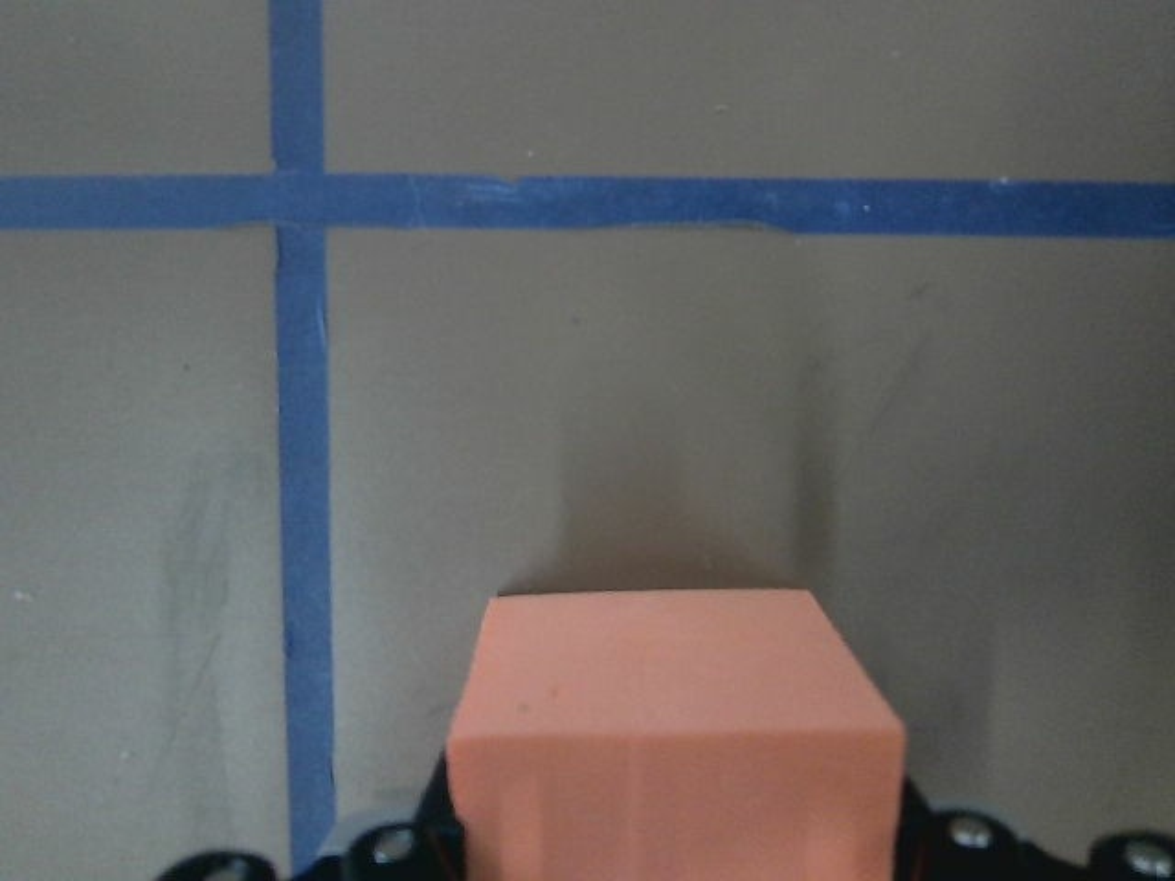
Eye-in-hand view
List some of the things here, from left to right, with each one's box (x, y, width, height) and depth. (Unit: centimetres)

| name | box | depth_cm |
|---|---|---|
| blue tape | [0, 169, 1175, 70] | 16.3 |
| blue tape | [268, 0, 68, 872] | 15.9 |

